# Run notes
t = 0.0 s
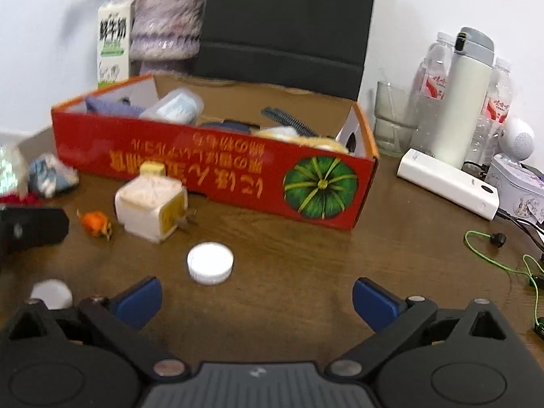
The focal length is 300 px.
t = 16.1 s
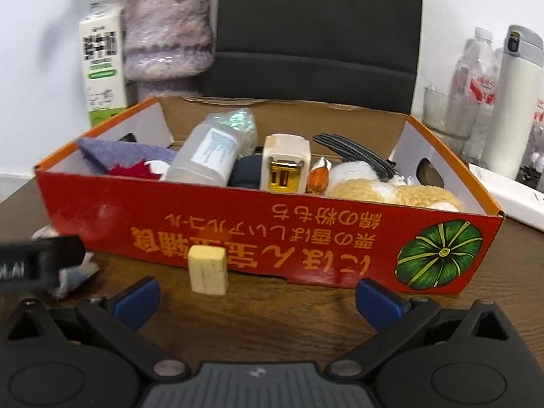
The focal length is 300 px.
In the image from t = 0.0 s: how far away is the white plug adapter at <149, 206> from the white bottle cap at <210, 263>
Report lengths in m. roughly 0.059 metres
